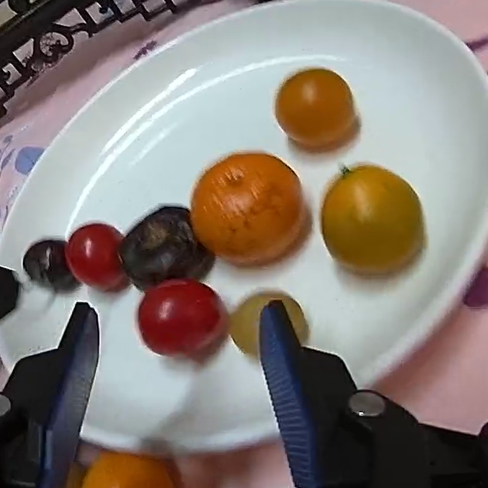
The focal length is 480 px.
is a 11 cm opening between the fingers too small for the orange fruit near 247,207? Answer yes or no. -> no
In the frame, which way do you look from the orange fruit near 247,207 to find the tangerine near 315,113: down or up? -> up
